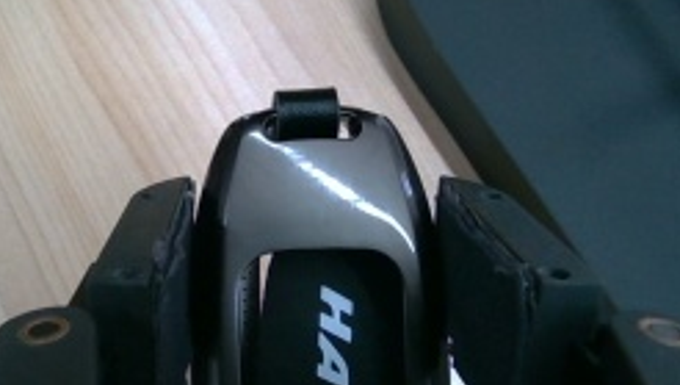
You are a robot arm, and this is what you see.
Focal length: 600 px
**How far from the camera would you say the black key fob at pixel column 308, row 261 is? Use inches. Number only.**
4

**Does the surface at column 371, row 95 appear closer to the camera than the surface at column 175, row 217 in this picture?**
No.

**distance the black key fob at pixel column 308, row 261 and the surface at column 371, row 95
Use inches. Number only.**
6

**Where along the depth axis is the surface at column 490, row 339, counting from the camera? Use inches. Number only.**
3

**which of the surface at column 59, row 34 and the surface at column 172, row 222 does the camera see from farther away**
surface at column 59, row 34

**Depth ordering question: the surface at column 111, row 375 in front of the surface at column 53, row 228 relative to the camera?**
Yes.

